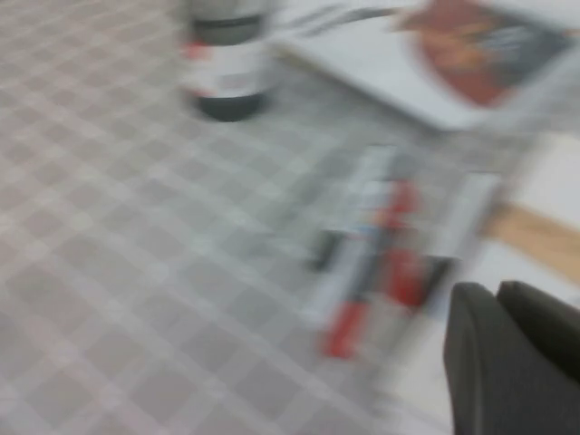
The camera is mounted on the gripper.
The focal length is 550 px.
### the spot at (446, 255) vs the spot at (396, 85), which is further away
the spot at (396, 85)

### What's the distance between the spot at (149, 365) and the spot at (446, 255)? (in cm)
21.6 cm

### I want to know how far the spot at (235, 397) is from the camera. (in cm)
32.8 cm

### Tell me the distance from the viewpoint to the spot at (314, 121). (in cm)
52.7 cm

